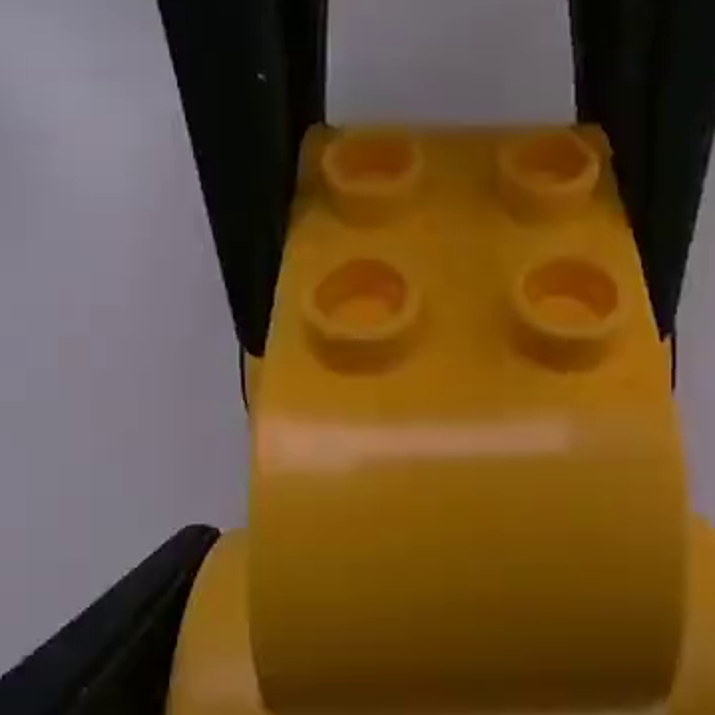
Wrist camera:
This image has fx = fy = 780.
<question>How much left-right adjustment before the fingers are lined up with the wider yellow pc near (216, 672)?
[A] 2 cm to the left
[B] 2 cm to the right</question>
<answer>A</answer>
